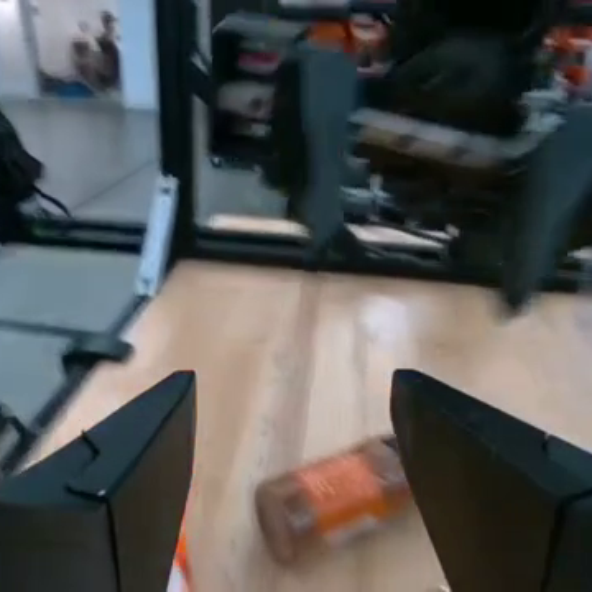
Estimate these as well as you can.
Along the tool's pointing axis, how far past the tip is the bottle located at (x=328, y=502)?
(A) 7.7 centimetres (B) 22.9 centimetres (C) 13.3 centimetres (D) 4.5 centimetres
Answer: (C) 13.3 centimetres
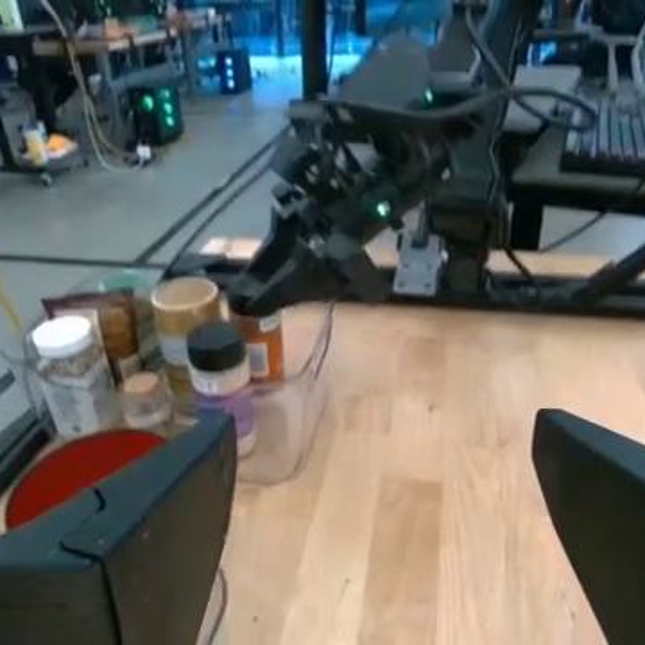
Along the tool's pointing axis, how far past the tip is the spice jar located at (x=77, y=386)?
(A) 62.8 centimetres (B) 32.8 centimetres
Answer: (B) 32.8 centimetres
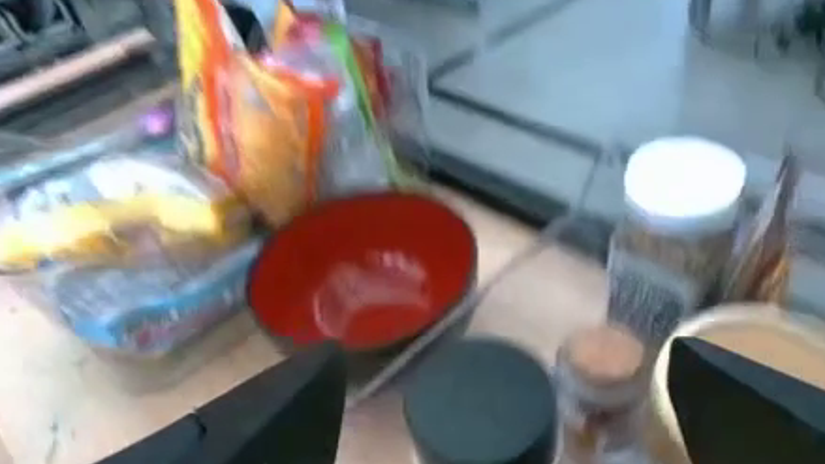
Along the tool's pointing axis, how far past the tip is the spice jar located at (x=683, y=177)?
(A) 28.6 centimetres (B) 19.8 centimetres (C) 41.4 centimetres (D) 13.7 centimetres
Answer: (D) 13.7 centimetres
